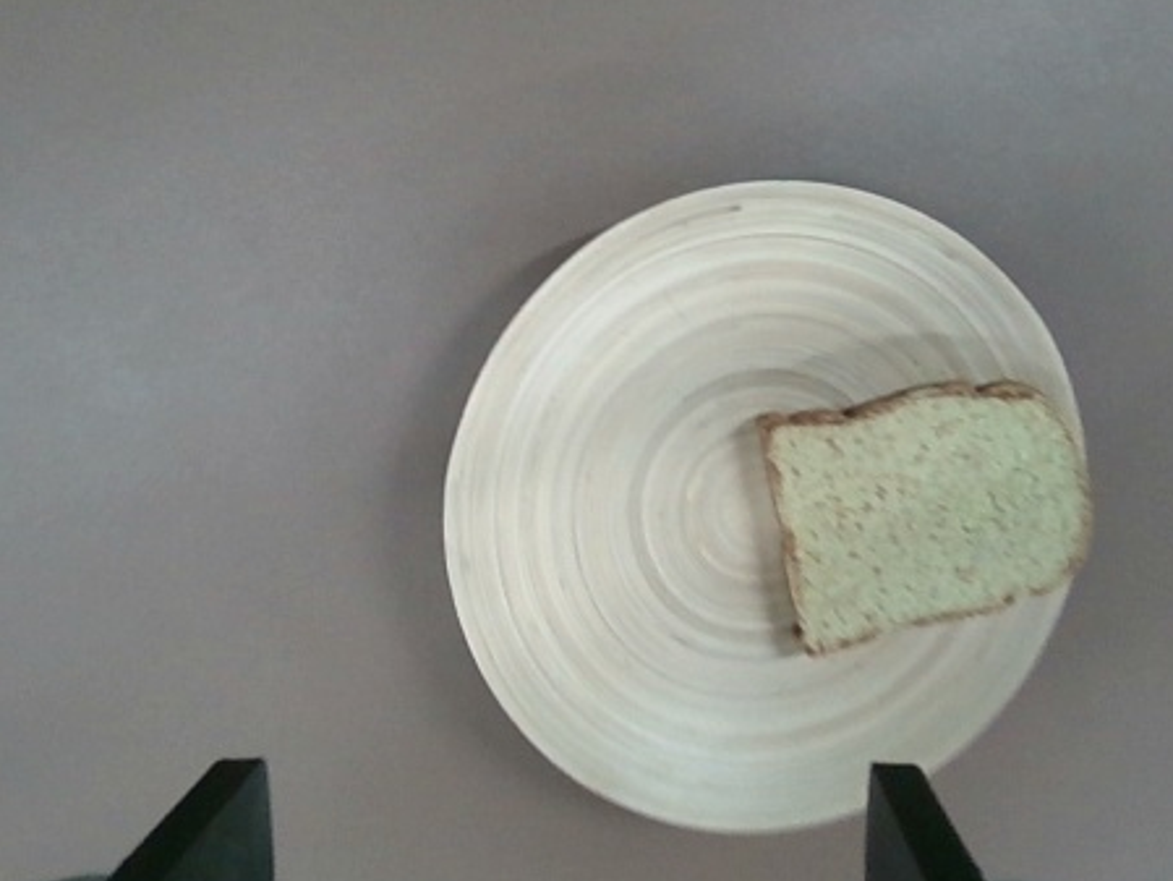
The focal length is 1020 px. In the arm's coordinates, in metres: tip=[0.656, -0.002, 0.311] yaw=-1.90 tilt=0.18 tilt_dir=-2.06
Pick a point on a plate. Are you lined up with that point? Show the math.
Plate: at (602, 508)
Going straight down, the gripper lands at: (495, 509)
Gap right in the image ~ 0.049 m
Gap up in the image ~ -0.004 m
Image right, in the arm's axes = (cos(yaw), sin(yaw)) = (cos(-1.90), sin(-1.90)) = (-0.323, -0.946)
Image up, in the arm's axes = (-sin(yaw), cos(yaw)) = (0.946, -0.323)
Move = gap right * image right + gap up * image up = 0.049 * (-0.323, -0.946) + (-0.004) * (0.946, -0.323) = (-0.020, -0.045) m
Target = tip + move = (0.656, -0.002) + (-0.020, -0.045) = (0.636, -0.047) m
Distance to move = sqrt((-0.020)**2 + (-0.045)**2) = 0.049 m
Lined up (within 0.02 m)? 0.049 >= 0.02, so no
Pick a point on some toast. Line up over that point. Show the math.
Toast: at (928, 513)
Going straight down, the gripper lands at: (495, 509)
Gap right in the image ~ 0.200 m
Gap up in the image ~ -0.011 m
Image right, in the arm's axes = (cos(yaw), sin(yaw)) = (cos(-1.90), sin(-1.90)) = (-0.323, -0.946)
Image up, in the arm's axes = (-sin(yaw), cos(yaw)) = (0.946, -0.323)
Move = gap right * image right + gap up * image up = 0.200 * (-0.323, -0.946) + (-0.011) * (0.946, -0.323) = (-0.075, -0.186) m
Target = tip + move = (0.656, -0.002) + (-0.075, -0.186) = (0.581, -0.188) m
Distance to move = sqrt((-0.075)**2 + (-0.186)**2) = 0.201 m
Already lined up (within 0.02 m)? 0.201 >= 0.02, so no
